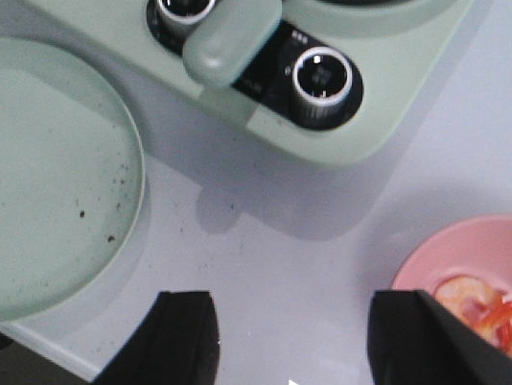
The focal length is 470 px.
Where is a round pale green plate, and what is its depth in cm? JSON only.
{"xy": [61, 161], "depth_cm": 31.0}
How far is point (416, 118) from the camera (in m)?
0.329
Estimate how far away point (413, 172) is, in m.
0.324
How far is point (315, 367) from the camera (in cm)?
30.4
